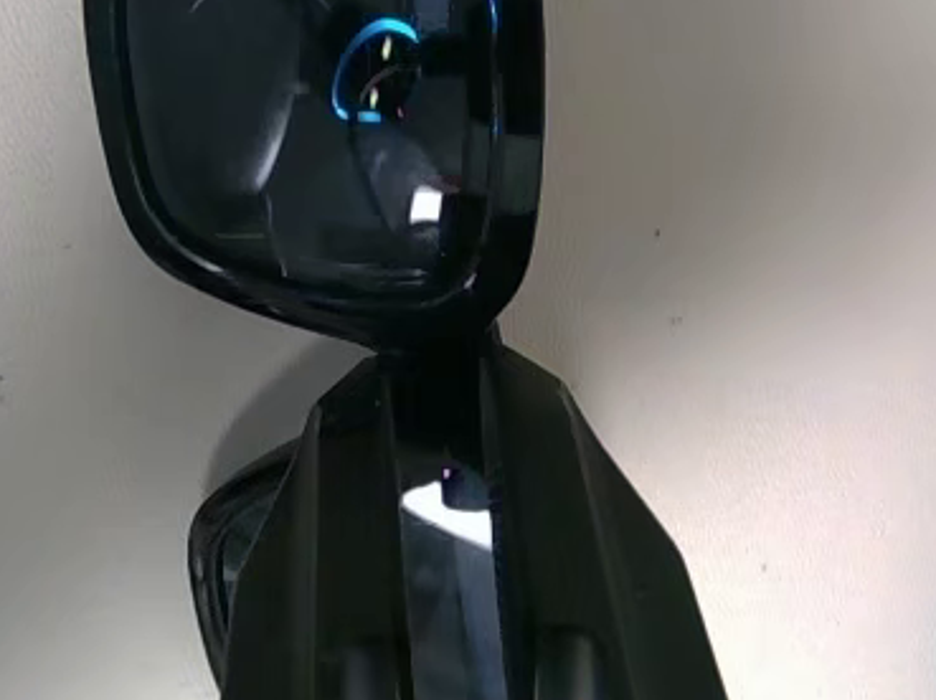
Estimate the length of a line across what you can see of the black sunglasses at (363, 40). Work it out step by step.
Real size ≈ 5.7 cm
Endpoints: (91, 68), (540, 23)
Size in pixels = √((540 − 91)² + (68 − 23)²) = 451 px
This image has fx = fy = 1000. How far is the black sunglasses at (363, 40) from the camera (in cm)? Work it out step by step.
Depth = focal length × real size / size in pixels = 1000 × 5.7 / 451 = 12.6 cm
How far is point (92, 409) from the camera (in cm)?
14.8
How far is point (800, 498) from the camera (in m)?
0.165
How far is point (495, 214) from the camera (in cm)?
12.2
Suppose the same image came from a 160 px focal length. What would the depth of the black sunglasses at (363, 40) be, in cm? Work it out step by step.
Depth = focal length × real size / size in pixels = 160 × 5.7 / 451 = 2.0 cm
